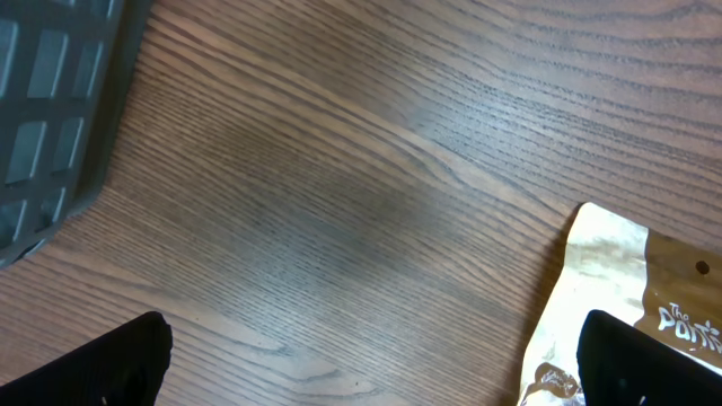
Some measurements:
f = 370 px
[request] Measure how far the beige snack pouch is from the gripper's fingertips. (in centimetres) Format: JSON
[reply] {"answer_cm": 21}
